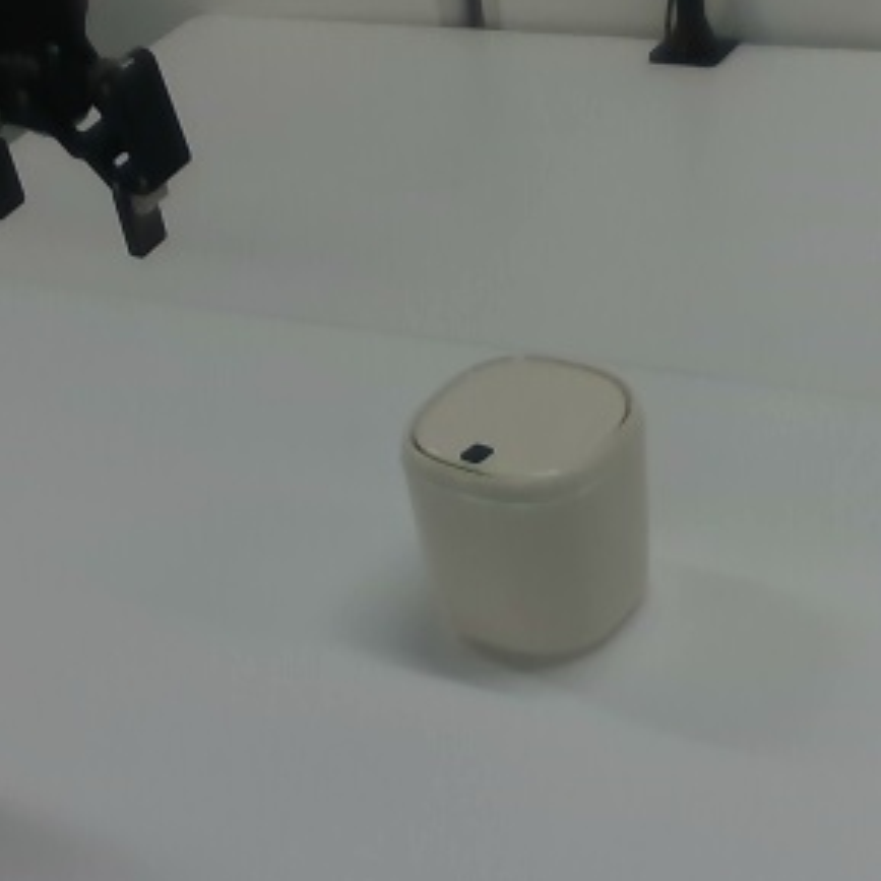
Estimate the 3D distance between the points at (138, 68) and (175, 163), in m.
0.048
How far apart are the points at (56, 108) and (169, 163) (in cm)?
5.6
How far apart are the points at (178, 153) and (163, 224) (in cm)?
4.4
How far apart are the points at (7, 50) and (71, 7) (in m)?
0.035
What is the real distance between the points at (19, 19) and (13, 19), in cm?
0.3
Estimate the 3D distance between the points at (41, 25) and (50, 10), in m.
0.008
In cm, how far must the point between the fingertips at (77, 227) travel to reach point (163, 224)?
5.7
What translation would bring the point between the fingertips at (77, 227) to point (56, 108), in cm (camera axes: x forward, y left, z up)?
-7.2, -0.4, 4.6
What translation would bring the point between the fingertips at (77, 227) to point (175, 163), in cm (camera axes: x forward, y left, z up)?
-6.5, -5.7, 2.2
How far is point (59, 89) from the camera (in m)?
0.830
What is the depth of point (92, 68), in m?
0.819
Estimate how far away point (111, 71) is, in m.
0.808
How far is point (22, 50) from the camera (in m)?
0.806
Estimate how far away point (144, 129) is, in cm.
82.3
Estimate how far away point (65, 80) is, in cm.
82.4
